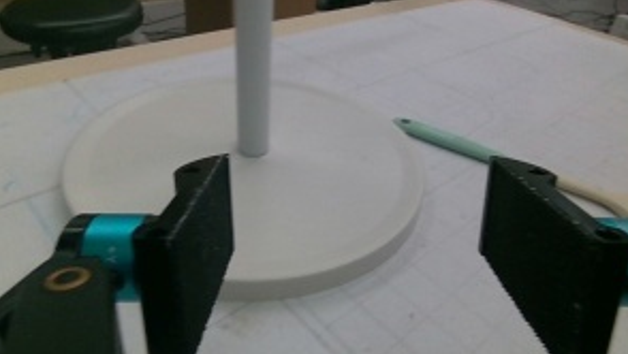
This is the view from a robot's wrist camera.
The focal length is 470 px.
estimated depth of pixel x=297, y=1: 2.020 m
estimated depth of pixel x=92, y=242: 0.077 m
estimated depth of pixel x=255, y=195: 0.246 m
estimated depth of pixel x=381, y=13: 0.583 m
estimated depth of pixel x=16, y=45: 1.943 m
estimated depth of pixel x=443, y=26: 0.563 m
